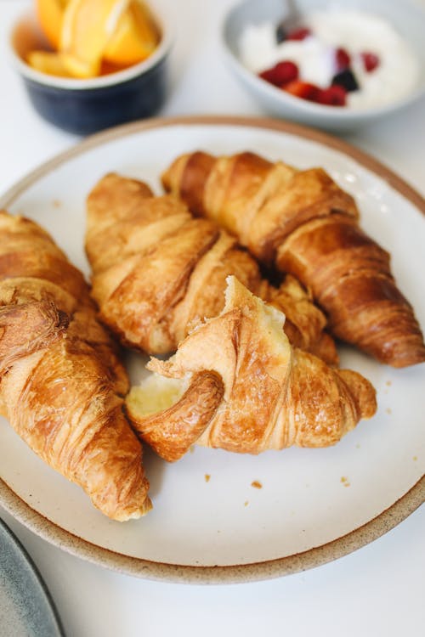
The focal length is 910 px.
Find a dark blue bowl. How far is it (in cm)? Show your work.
Position in the image: (94, 92)
Endpoints: (21, 76), (164, 97)
Apparent size = sqrt((164 - 21)**2 + (97 - 76)**2) = 145 px
Actual size ~ 9.5 cm
Distance = focal length * actual size / apparent size = 910 * 9.5 / 145 = 59.6 cm
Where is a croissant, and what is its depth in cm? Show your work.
Position in the image: (245, 388)
Endpoints: (131, 390), (372, 388)
Apparent size = sqrt((372 - 131)**2 + (390 - 388)**2) = 241 px
Actual size ~ 12.0 cm
Distance = focal length * actual size / apparent size = 910 * 12.0 / 241 = 45.3 cm
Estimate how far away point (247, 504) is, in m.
0.46
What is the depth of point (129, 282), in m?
0.49
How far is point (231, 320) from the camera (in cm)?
44.7
